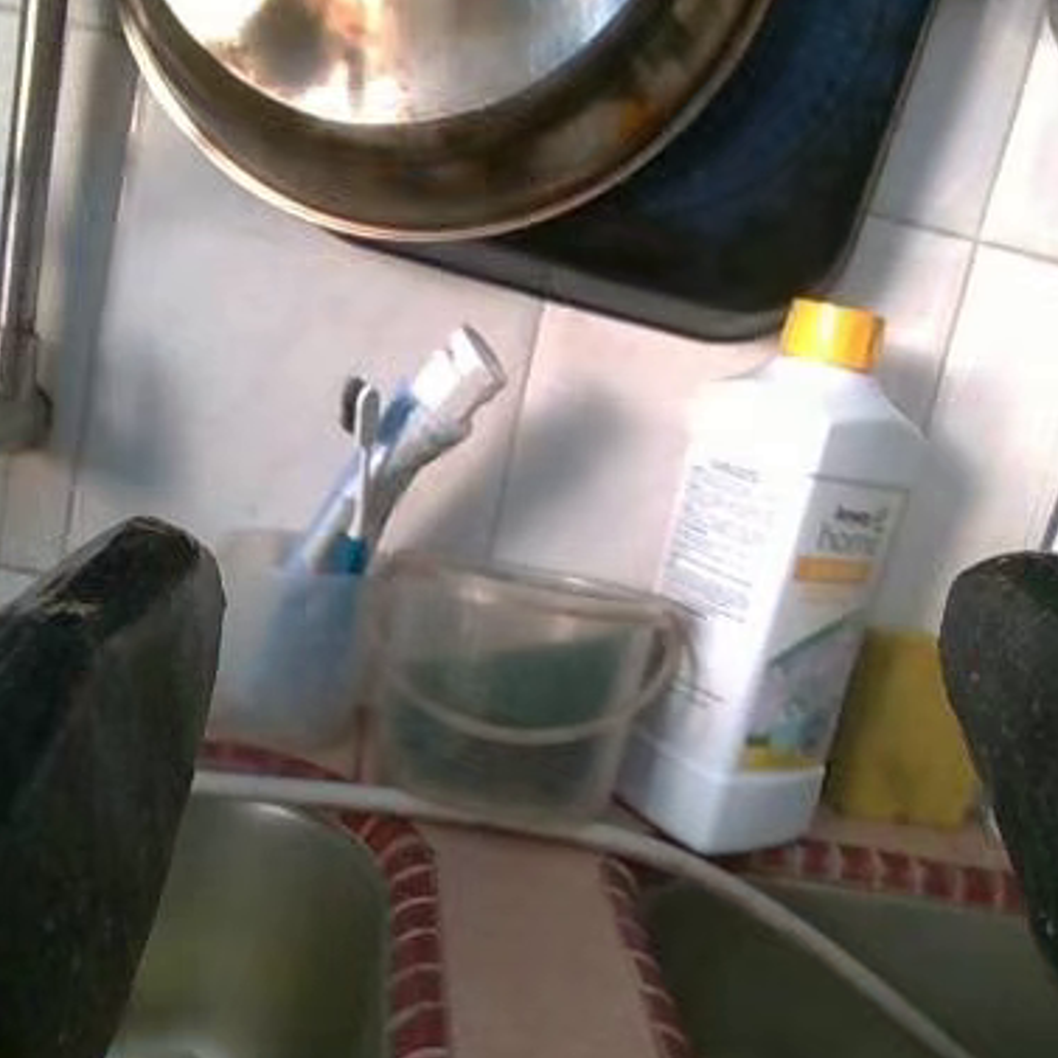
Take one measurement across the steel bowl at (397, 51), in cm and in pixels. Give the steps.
Actual span ≈ 24.2 cm
Opposite edges: (133, 51), (739, 51)
Apparent span = 739 - 133 = 606 px
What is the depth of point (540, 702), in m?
0.43
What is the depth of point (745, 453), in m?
0.45
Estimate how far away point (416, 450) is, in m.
0.44
